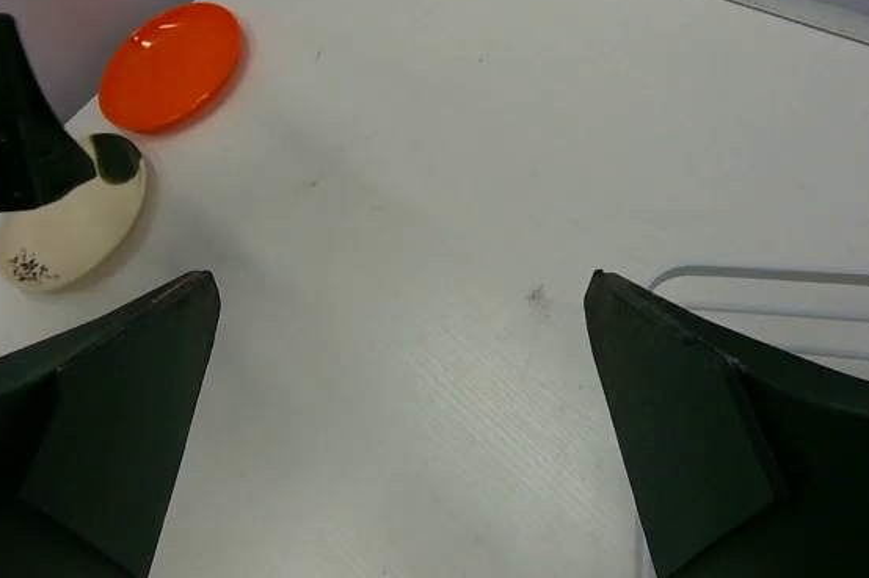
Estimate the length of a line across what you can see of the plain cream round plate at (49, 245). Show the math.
Real span ≈ 14.9 cm
Edge pixels: (11, 282), (139, 152)
Span in pixels = √((139 - 11)² + (282 - 152)²) = 182 px
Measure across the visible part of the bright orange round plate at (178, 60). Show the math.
Real span ≈ 14.9 cm
Edge pixels: (115, 123), (228, 10)
Span in pixels = √((228 - 115)² + (123 - 10)²) = 160 px
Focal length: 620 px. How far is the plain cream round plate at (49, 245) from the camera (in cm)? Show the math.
Distance = focal length × real span / span in pixels = 620 × 14.9 / 182 = 50.8 cm
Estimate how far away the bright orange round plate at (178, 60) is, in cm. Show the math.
Distance = focal length × real span / span in pixels = 620 × 14.9 / 160 = 57.7 cm
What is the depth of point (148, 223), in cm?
50.1
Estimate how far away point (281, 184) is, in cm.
47.8
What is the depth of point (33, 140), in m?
0.319
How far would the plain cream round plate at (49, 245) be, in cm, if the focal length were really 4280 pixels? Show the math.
Distance = focal length × real span / span in pixels = 4280 × 14.9 / 182 = 350.4 cm
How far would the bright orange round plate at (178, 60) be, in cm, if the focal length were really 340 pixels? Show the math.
Distance = focal length × real span / span in pixels = 340 × 14.9 / 160 = 31.7 cm
